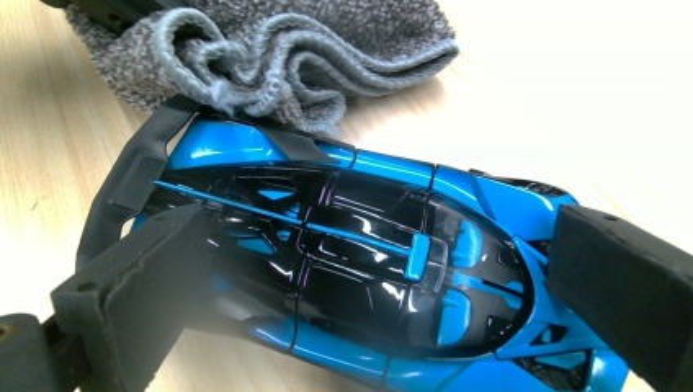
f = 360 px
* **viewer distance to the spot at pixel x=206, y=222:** 0.09 m.
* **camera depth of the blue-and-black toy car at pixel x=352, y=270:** 0.08 m.
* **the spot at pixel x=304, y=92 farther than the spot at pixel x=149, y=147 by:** 0.02 m.
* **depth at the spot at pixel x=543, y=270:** 0.09 m.
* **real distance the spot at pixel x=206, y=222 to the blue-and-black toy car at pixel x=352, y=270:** 0.04 m.
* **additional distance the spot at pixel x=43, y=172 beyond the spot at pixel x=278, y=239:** 0.06 m.
